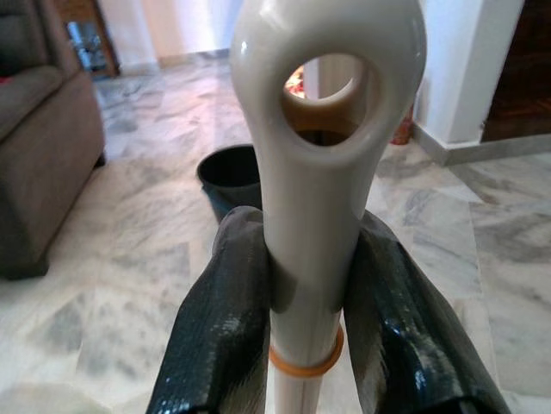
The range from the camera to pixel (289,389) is 4.4 in.
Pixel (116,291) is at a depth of 44.4 in.
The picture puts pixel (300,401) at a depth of 4.6 in.
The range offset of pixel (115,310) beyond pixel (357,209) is 39.0 in.
